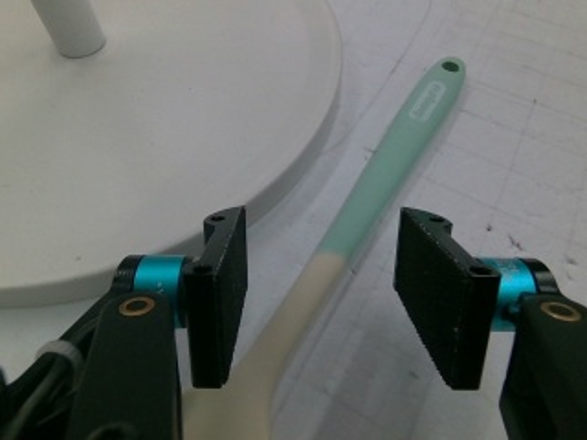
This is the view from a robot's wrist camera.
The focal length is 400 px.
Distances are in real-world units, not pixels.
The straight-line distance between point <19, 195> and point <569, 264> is 0.170 meters.
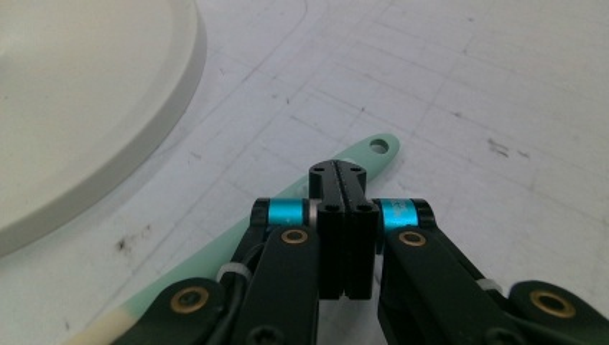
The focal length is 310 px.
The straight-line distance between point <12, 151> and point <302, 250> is 0.126 meters.
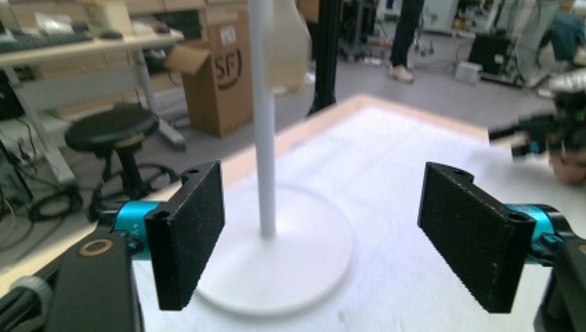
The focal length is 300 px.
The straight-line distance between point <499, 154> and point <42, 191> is 1.834 meters.
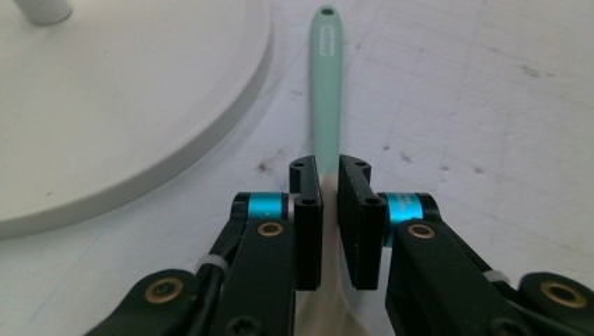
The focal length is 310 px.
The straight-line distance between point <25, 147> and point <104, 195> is 0.036 meters.
